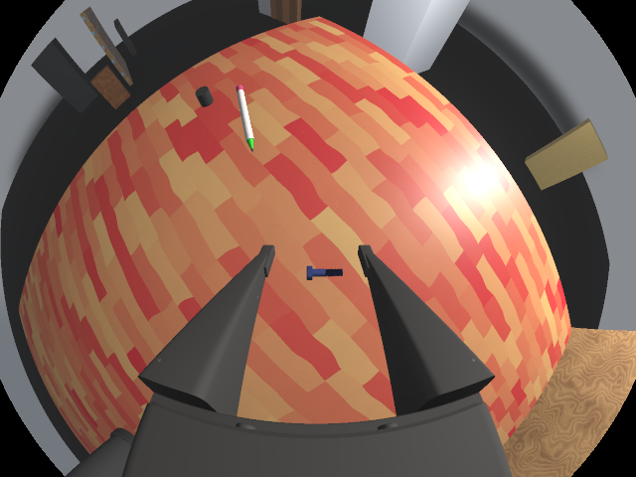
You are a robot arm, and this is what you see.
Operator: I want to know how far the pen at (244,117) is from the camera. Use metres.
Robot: 0.230
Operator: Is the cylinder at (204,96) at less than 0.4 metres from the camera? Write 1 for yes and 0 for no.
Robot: 1
